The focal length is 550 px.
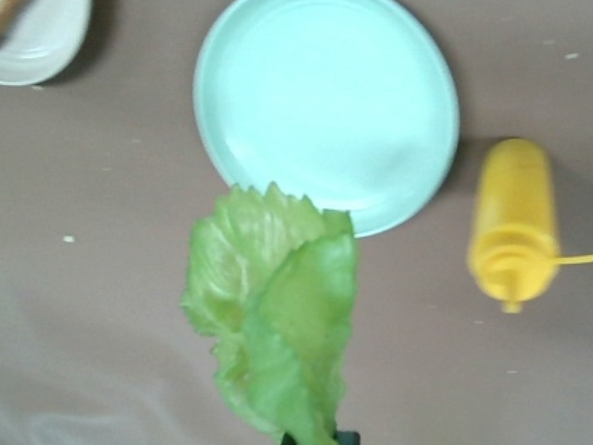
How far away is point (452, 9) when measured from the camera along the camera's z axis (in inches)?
14.68

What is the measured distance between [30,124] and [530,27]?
43.7 centimetres

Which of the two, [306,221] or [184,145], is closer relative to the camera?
[306,221]

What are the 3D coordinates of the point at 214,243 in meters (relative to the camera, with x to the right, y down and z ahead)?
(-0.021, 0.006, 0.147)

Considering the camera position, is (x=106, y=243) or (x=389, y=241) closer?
(x=389, y=241)

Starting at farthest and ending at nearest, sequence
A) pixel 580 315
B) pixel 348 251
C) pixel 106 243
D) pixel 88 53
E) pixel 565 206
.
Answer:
pixel 106 243 > pixel 88 53 > pixel 580 315 > pixel 565 206 > pixel 348 251

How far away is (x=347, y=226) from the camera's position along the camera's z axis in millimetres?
143

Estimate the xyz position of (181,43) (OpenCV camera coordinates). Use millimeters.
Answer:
(-87, -138, 450)

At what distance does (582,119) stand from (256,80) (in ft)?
0.80

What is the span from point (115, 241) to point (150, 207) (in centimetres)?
6.7

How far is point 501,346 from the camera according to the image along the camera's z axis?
49.2 centimetres

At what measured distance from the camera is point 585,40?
0.35m

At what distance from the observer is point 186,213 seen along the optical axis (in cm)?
53.2

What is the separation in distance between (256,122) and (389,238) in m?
0.15

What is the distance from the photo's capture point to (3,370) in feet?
2.49

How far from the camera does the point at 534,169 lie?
0.36m

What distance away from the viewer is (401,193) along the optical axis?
43.6 cm

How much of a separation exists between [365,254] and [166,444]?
43.3 centimetres

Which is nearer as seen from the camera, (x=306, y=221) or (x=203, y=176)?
(x=306, y=221)

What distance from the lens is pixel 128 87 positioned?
0.48m

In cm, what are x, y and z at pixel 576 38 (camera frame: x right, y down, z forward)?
(18.7, -12.3, 35.4)

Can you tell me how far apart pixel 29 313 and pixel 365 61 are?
0.51 metres

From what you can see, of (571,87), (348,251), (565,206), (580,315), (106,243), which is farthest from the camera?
(106,243)
